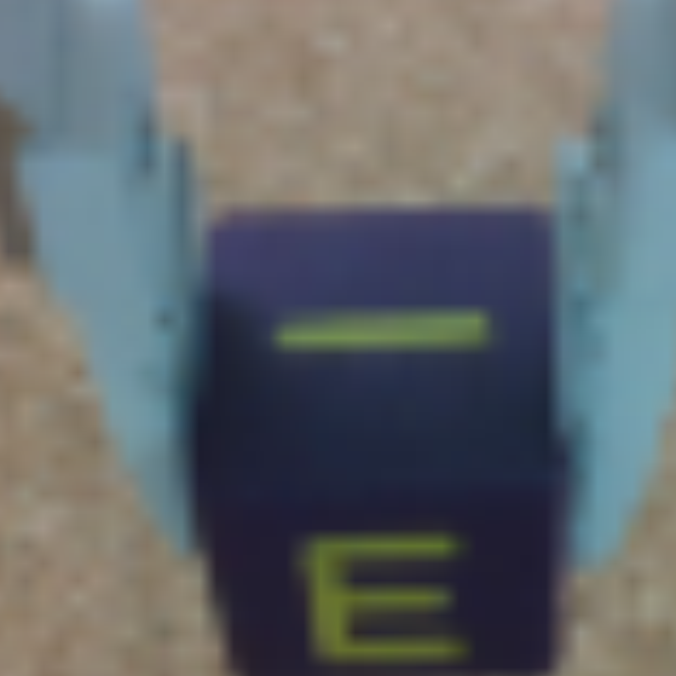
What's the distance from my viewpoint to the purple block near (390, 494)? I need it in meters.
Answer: 0.179 m
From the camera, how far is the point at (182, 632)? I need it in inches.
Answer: 10.1 in
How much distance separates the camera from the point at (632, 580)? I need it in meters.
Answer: 0.262 m
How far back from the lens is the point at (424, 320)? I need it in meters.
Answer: 0.187 m
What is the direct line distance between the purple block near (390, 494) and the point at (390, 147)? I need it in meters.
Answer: 0.144 m
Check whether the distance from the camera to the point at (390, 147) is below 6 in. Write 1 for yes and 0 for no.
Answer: 0
